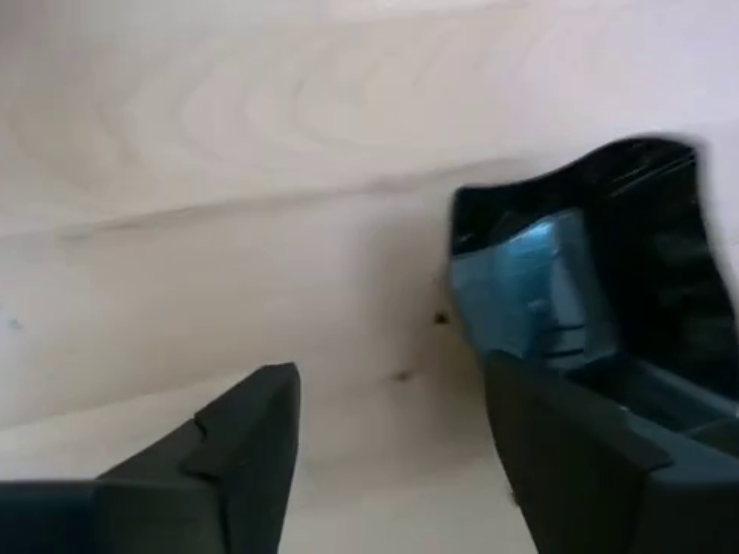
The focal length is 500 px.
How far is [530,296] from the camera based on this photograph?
12.4 cm

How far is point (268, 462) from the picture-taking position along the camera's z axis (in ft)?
0.258

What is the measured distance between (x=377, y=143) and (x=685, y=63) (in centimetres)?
13.1

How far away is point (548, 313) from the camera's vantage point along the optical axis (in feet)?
0.410

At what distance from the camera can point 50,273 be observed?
123 millimetres

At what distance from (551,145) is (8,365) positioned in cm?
17.7

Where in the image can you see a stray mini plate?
(615, 263)

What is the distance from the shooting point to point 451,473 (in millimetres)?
162

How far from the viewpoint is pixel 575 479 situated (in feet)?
0.238

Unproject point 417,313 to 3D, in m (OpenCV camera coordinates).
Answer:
(0.015, 0.011, 0.158)

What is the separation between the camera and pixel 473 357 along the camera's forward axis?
6.46 inches

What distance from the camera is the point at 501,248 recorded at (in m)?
0.124

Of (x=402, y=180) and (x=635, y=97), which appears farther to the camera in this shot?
(x=635, y=97)

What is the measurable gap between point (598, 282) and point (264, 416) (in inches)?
3.53

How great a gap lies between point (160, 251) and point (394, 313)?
0.071 m

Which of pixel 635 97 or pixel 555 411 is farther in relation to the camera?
pixel 635 97

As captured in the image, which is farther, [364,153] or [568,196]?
[364,153]

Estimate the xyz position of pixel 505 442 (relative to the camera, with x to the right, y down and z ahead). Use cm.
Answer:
(2.6, 3.1, 9.5)
